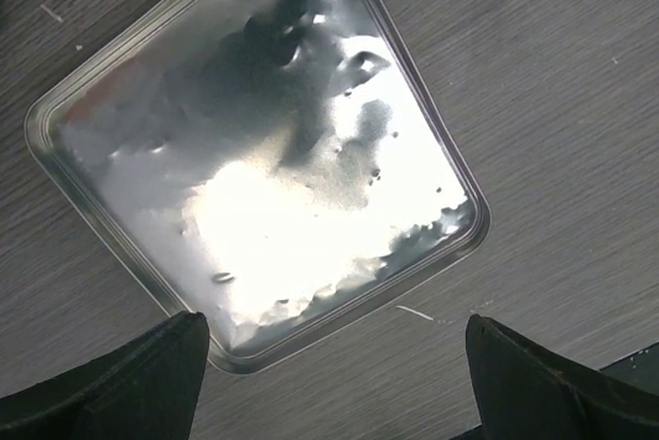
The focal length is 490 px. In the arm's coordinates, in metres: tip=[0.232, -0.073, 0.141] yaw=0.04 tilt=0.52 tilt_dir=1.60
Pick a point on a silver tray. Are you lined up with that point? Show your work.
Silver tray: at (253, 145)
Going straight down, the gripper lands at: (336, 215)
Offset right in the picture ≈ -0.044 m
Offset up in the picture ≈ 0.038 m
Picture right, in the arm's axes = (cos(yaw), sin(yaw)) = (cos(0.04), sin(0.04)) = (0.999, 0.040)
Picture up, in the arm's axes = (-sin(yaw), cos(yaw)) = (-0.040, 0.999)
Move = offset right · picture right + offset up · picture up = -0.044 · (0.999, 0.040) + 0.038 · (-0.040, 0.999) = (-0.045, 0.036) m
Goal = tip + move = (0.232, -0.073) + (-0.045, 0.036) = (0.187, -0.037) m
Length of the move = √((-0.045)² + 0.036²) = 0.058 m
Lined up (within 0.02 m)? 0.058 ≥ 0.02, so no
